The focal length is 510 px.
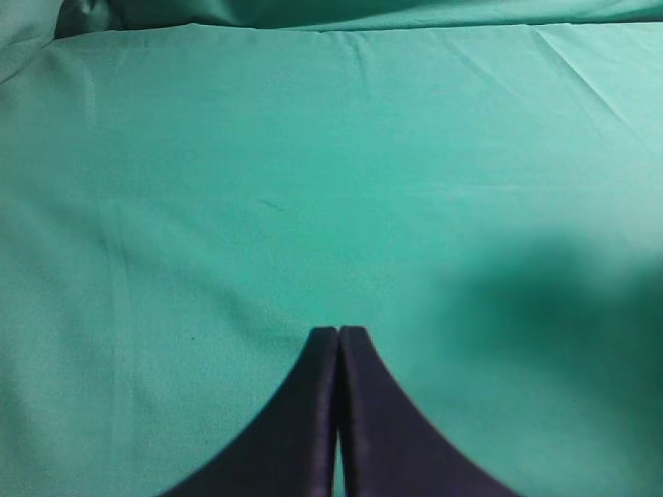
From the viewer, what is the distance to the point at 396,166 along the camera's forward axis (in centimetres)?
38.7

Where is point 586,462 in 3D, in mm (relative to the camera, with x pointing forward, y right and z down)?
(238, 118, 107)

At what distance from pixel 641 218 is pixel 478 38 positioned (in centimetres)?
27.5

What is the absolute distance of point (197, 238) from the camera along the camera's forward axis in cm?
33.6

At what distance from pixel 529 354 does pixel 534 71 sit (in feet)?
1.050

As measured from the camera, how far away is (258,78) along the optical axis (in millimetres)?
479

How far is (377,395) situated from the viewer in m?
0.086

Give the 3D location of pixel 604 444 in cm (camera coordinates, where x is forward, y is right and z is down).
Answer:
(24.3, 12.9, 10.1)

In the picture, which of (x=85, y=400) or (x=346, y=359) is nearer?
(x=346, y=359)

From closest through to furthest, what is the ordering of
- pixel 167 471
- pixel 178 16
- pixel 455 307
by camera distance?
pixel 167 471 < pixel 455 307 < pixel 178 16

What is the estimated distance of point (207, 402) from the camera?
26.1 cm

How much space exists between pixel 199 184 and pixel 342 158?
0.110 m

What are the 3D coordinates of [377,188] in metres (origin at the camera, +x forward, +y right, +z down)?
(0.369, 0.033, -0.031)

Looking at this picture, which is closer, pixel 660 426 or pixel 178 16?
pixel 660 426

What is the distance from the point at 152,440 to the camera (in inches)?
9.86

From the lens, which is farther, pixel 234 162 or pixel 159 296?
pixel 234 162

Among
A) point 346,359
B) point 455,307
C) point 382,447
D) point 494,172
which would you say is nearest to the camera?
point 382,447

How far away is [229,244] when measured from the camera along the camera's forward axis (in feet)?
1.088

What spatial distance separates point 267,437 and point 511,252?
0.922 ft

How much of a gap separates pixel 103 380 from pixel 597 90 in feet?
1.519

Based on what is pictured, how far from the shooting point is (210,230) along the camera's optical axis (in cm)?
34.2

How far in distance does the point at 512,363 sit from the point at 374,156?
0.622 feet

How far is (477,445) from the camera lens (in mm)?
243
